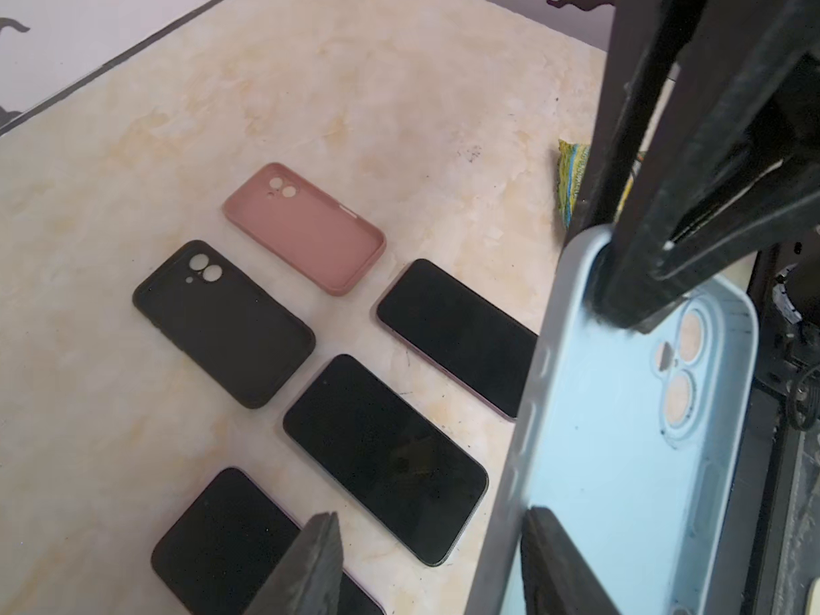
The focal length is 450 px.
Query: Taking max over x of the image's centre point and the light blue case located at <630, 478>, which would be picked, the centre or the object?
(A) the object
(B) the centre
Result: A
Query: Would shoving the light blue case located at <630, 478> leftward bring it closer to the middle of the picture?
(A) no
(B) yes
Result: B
